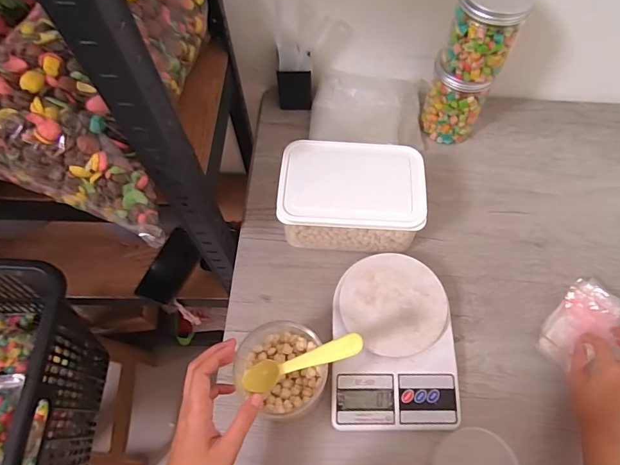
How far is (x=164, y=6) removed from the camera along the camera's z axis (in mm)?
488

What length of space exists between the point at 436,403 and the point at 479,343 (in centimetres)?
10.2

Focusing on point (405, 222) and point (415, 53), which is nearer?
point (405, 222)

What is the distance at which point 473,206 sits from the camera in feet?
1.991

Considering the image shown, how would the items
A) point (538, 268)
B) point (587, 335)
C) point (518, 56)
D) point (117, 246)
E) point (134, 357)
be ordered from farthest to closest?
point (134, 357), point (117, 246), point (518, 56), point (538, 268), point (587, 335)

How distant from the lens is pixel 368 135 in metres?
0.659

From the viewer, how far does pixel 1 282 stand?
712 millimetres

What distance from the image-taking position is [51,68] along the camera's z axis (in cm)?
41.0

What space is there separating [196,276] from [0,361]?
326 millimetres

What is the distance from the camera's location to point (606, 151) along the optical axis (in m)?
0.655

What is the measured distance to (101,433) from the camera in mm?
1031

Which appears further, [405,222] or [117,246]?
[117,246]

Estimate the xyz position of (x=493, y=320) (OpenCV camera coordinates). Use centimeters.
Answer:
(24.6, 11.7, 51.5)

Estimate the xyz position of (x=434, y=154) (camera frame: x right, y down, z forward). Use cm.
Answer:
(20.8, -12.7, 65.4)

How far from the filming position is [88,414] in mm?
712

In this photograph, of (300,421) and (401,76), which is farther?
(401,76)

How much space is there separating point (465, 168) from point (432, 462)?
433 mm

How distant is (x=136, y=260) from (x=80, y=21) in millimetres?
675

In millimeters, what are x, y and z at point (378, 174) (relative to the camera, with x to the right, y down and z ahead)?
(92, -76, 527)

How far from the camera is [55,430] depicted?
1.917ft

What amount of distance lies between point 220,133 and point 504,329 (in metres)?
0.482

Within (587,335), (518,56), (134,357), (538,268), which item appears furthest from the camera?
(134,357)

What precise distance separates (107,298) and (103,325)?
0.326 meters
